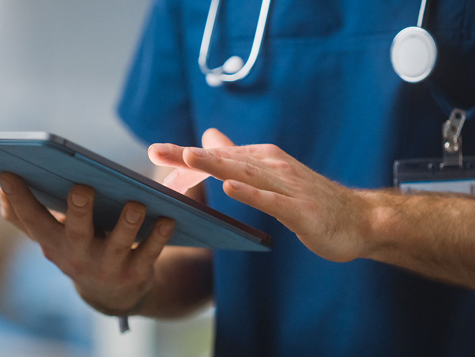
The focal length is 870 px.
Input: Please work out how wide the stethoscope chest piece seen at (413, 54) is. Reply in plain English.
Output: A gripper closing on the stethoscope chest piece seen at (413, 54) needs an opening of about 4.7 centimeters.
Input: Report the point-to-point distance between the stethoscope chest piece seen at (413, 54) and the clear badge holder seen at (455, 168). Reply in plain English.
Output: The stethoscope chest piece seen at (413, 54) and the clear badge holder seen at (455, 168) are 10.6 centimeters apart.
Input: How far away does the clear badge holder seen at (455, 168) sit from the point where this was shot? Reply in plain English.
Output: Seen from the camera, the clear badge holder seen at (455, 168) lies at a depth of 75.3 centimeters.
